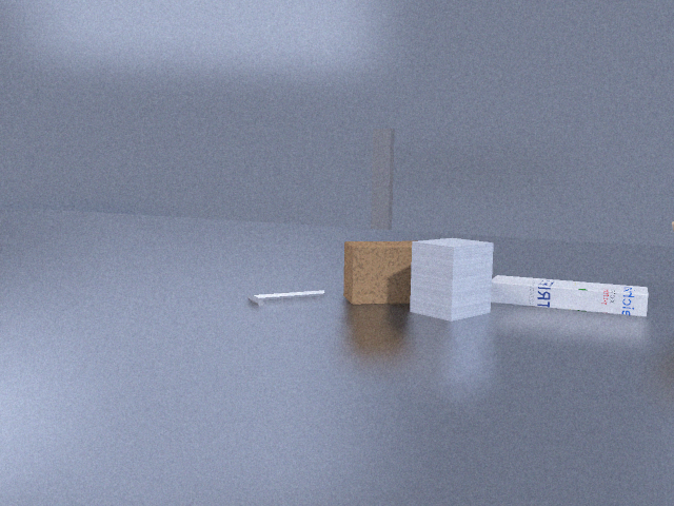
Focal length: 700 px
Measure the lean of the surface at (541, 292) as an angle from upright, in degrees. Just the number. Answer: 1
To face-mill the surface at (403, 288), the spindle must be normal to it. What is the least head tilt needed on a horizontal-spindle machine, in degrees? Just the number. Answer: 0
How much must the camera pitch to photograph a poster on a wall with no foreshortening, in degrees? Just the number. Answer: 7
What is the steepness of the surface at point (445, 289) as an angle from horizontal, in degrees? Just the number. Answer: 90
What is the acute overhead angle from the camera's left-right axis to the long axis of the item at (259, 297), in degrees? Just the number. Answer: 26
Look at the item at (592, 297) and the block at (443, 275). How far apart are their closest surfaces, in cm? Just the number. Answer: 2.7
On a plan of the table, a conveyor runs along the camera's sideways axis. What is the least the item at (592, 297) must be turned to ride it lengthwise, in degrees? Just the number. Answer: 23
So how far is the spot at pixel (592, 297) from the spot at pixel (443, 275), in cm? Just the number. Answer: 11.1
